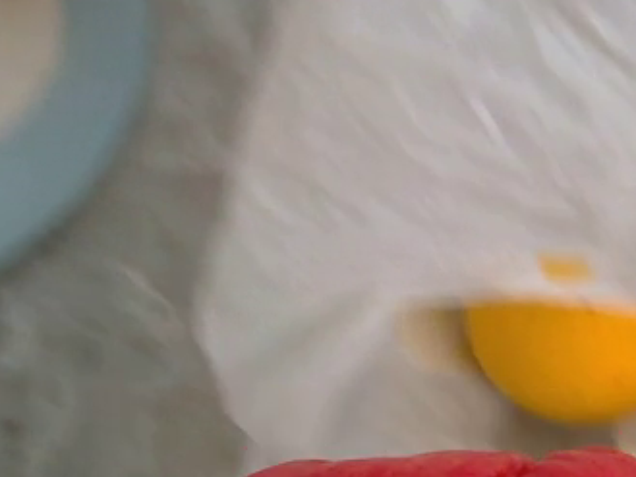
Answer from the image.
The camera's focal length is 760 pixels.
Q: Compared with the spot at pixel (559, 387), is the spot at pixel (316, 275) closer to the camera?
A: Yes
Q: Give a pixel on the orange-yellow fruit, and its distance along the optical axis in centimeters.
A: (588, 356), 20.2 cm
